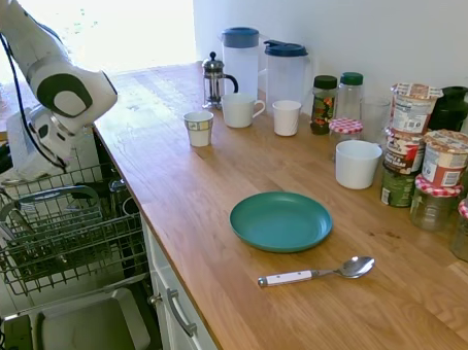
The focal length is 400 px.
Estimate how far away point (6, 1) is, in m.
0.578
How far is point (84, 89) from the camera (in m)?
0.777
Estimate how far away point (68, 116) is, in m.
0.797
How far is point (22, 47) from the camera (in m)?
0.753
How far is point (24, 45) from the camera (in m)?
0.752
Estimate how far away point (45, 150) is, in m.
0.806
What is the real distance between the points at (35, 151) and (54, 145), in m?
0.036
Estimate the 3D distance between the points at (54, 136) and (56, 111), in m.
0.061
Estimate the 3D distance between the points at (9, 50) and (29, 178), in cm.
24.7
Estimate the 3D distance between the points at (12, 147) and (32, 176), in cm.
8.8
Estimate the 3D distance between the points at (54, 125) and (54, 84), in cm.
11.5
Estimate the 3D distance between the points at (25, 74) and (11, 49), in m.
0.061
